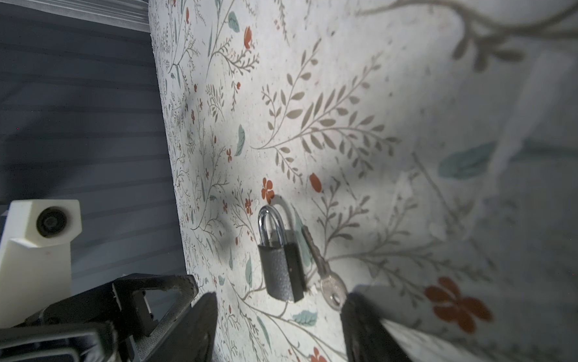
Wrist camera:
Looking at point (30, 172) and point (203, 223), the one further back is point (30, 172).
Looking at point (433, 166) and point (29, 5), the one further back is point (29, 5).
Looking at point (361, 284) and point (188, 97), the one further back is point (188, 97).
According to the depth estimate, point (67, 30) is 48 cm from the camera.
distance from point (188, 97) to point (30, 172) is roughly 42 cm
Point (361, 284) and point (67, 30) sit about 75 cm from each other.
